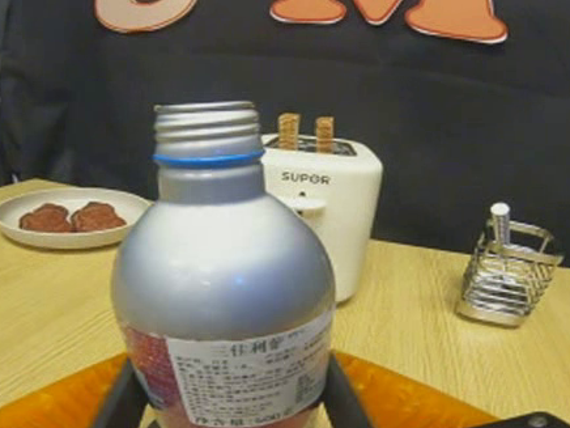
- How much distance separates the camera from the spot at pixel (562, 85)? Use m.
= 0.535
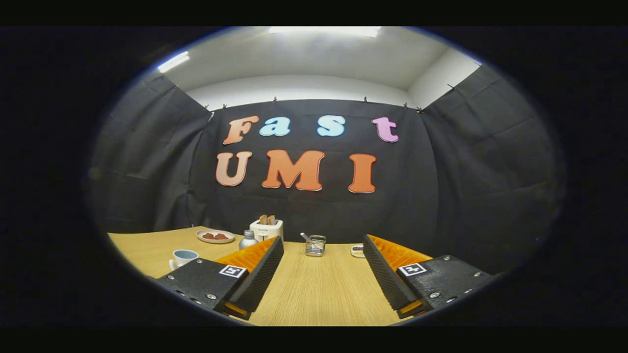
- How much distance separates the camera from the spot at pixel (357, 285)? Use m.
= 0.381
